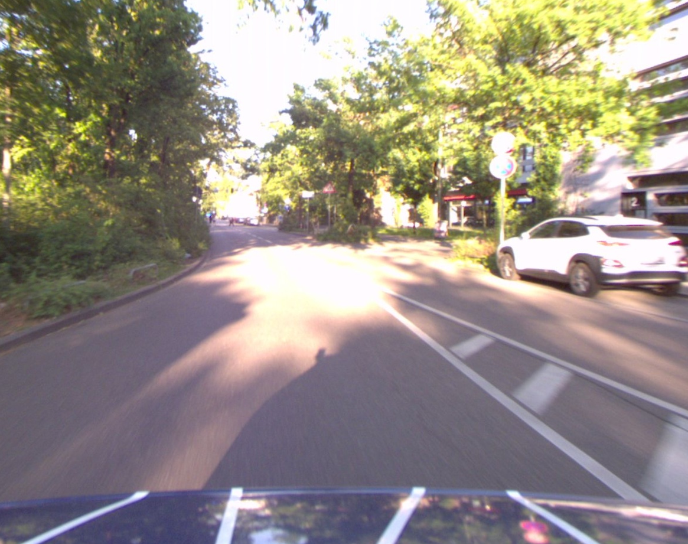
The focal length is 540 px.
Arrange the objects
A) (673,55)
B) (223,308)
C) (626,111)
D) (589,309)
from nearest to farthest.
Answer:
1. (223,308)
2. (589,309)
3. (626,111)
4. (673,55)

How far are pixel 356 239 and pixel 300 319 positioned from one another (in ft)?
73.5

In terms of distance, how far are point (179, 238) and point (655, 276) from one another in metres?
12.9

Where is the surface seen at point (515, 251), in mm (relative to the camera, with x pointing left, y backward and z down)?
(-3770, -13617, -531)

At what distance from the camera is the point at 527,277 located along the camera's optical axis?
13.4m

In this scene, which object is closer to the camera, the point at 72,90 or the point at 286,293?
the point at 72,90

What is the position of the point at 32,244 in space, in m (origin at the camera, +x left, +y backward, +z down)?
(5.89, -9.17, -0.47)

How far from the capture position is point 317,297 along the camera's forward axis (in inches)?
422

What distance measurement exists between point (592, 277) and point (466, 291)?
2.29 meters

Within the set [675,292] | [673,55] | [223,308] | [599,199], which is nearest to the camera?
[223,308]

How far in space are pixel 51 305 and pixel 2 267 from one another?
2761 mm

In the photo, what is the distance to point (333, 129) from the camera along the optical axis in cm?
2911

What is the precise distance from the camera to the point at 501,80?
14.0m

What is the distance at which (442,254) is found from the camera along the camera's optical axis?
22.1 m

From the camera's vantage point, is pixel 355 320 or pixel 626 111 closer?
pixel 355 320

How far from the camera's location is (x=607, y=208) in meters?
25.8

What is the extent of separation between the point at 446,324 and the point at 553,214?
22563mm

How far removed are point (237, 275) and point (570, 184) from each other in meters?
19.6

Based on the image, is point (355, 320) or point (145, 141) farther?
point (145, 141)

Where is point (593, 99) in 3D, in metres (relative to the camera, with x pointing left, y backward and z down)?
(-5.61, -13.64, -4.09)

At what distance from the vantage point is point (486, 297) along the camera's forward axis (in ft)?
38.2

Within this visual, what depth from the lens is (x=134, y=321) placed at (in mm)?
8228

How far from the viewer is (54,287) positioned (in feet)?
29.9
